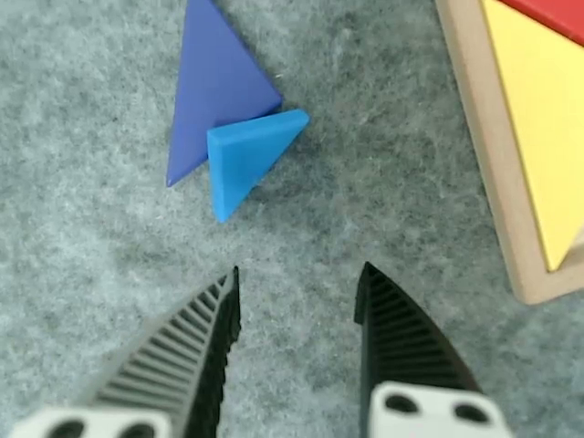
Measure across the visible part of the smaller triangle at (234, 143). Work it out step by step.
Actual size ≈ 2.3 cm
Endpoints: (215, 127), (267, 171)
Apparent size = √((267 - 215)² + (171 - 127)²) = 68 px
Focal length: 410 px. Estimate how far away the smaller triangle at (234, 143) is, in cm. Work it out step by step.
Depth = focal length × actual size / apparent size = 410 × 2.3 / 68 = 13.9 cm
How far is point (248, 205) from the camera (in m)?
0.15
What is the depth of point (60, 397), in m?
0.17
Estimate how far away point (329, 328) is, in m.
0.16
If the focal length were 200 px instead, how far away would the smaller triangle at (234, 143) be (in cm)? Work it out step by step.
Depth = focal length × actual size / apparent size = 200 × 2.3 / 68 = 6.8 cm
